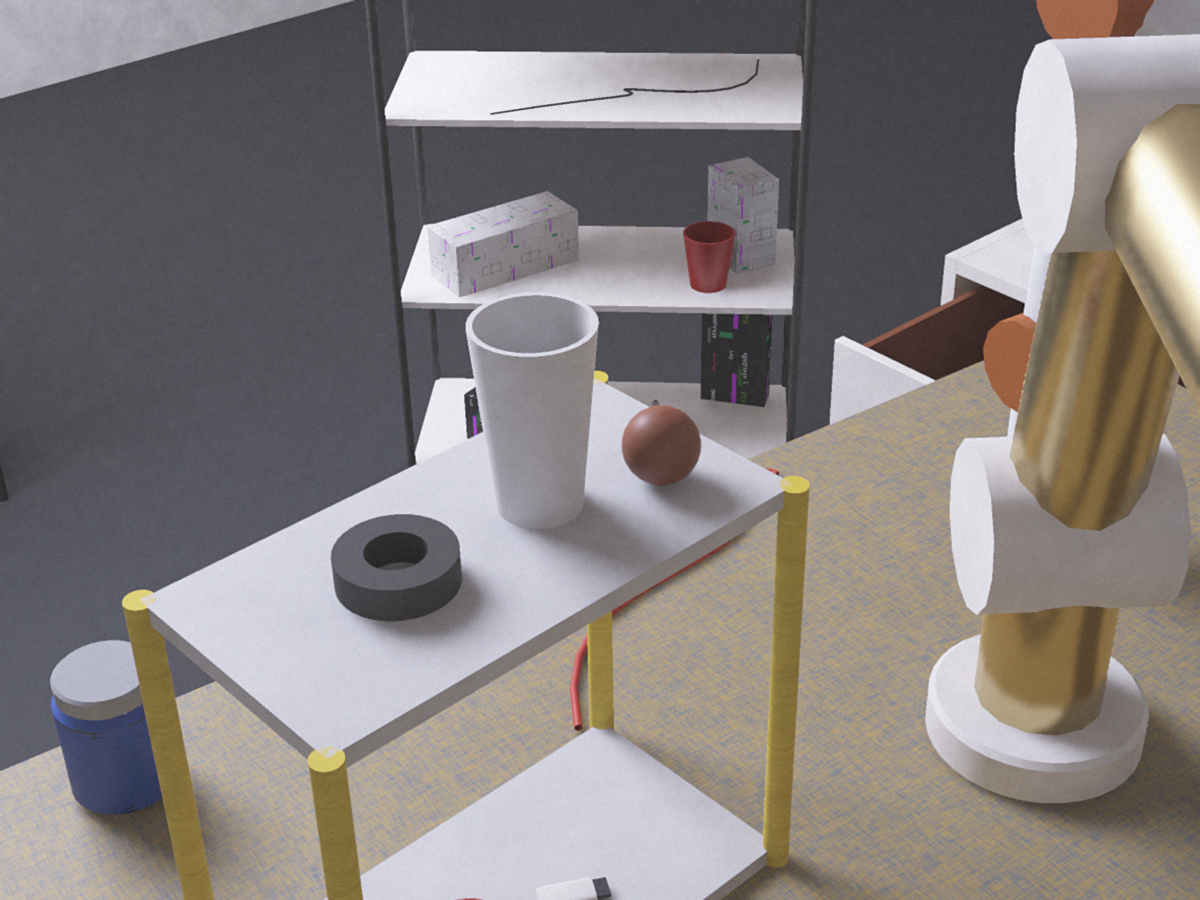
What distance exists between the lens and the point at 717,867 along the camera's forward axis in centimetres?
108.0

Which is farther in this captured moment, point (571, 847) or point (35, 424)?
point (35, 424)

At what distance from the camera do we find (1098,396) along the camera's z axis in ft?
3.201

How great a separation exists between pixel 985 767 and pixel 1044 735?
4.4 cm

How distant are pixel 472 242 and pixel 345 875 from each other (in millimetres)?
1536

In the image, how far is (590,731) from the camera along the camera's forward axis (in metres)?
1.185

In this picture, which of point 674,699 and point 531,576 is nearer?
point 531,576

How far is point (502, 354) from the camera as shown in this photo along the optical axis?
854 millimetres

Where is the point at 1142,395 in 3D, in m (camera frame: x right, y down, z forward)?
(0.299, -0.030, 0.975)

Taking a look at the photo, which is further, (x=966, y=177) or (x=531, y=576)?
(x=966, y=177)

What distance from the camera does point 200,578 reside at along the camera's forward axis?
2.912ft

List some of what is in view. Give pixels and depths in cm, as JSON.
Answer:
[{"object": "ball", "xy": [661, 445], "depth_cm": 92.2}, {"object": "jar", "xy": [104, 729], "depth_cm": 109.8}]

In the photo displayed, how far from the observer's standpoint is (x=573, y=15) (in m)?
4.723

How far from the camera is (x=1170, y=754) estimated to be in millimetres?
1174

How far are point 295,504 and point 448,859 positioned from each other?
1774mm

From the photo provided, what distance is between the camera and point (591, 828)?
1110 millimetres

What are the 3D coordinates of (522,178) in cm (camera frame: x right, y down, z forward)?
(-16.9, -59.1, 384.7)

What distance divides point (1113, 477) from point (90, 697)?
630 mm
